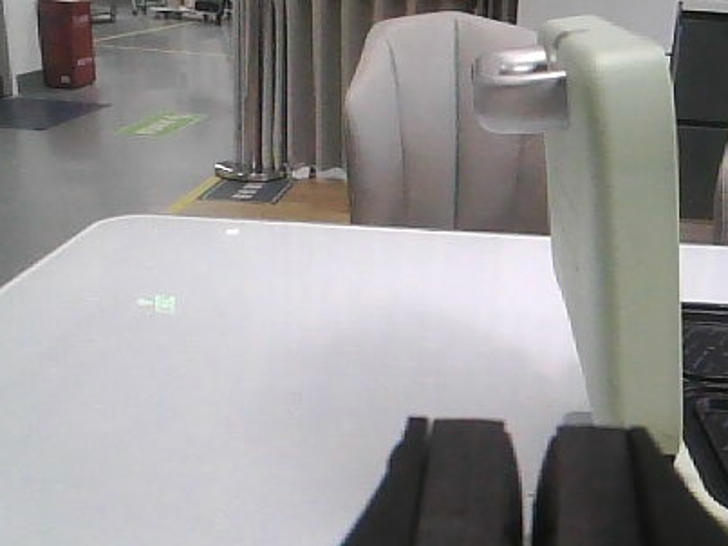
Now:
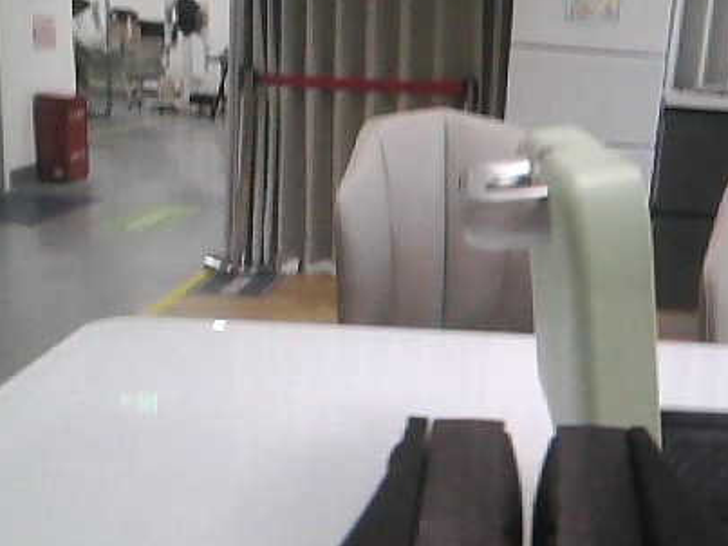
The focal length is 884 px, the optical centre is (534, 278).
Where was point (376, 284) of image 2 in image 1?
[388, 188]
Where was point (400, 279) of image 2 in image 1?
[411, 183]
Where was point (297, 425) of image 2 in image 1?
[312, 319]
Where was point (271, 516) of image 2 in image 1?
[289, 403]
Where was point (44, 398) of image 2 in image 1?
[59, 291]
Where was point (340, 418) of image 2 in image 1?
[355, 312]
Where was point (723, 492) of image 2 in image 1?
out of view
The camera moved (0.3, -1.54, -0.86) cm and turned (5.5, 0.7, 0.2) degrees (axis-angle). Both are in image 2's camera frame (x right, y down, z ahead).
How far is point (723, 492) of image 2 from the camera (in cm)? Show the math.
Match in image 1: out of view, so can't triangulate
Depth ≈ 49.5 cm
